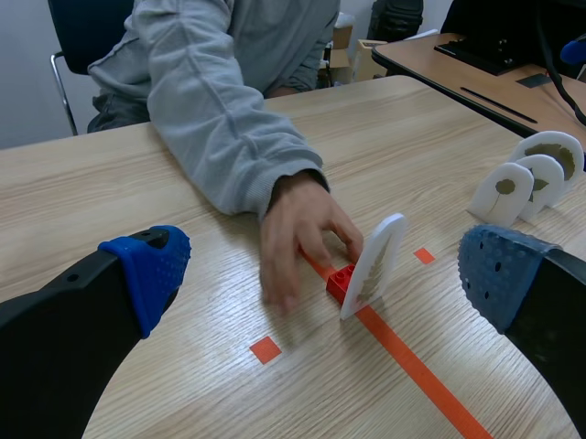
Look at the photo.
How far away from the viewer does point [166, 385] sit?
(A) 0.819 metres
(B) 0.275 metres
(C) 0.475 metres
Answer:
B
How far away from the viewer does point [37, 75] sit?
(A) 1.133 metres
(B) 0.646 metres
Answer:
A
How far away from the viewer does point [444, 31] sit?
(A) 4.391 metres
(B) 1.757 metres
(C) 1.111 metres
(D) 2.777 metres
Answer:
C
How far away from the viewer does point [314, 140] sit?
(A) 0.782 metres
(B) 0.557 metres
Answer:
B
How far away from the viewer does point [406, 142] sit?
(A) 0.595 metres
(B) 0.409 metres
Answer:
A
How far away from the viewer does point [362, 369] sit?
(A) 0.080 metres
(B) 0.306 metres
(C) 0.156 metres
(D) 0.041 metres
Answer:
B
